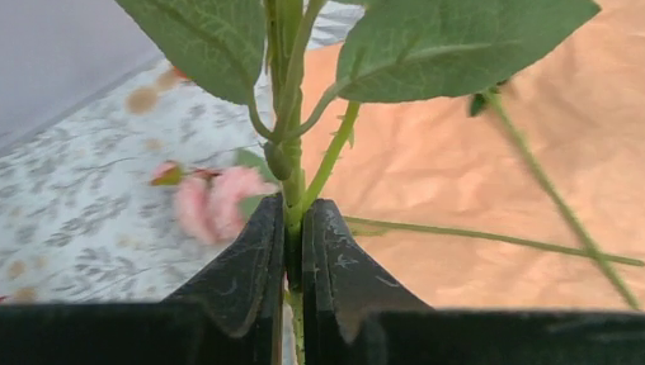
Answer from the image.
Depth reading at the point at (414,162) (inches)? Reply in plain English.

22.3 inches, roughly.

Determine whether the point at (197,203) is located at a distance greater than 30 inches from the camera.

No.

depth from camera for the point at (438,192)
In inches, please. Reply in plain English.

Depth: 21.7 inches.

